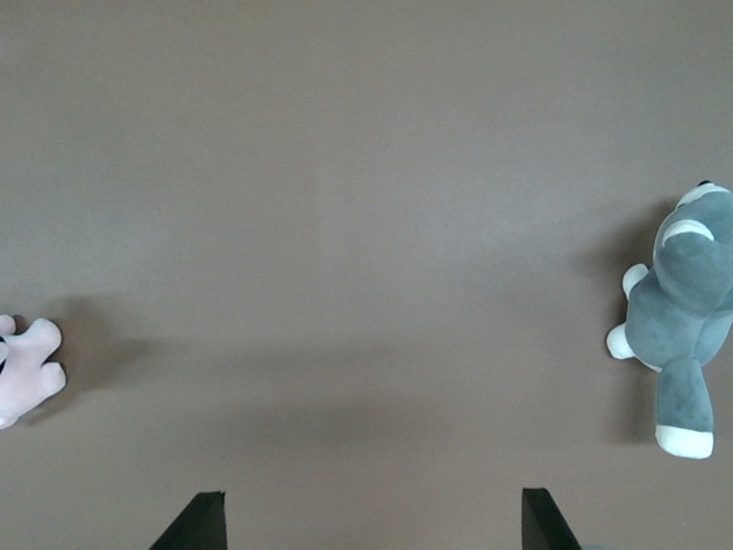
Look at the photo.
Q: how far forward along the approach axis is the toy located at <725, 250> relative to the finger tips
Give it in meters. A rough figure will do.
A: 0.28
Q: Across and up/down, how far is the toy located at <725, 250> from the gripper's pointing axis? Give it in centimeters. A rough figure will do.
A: right 29 / up 8
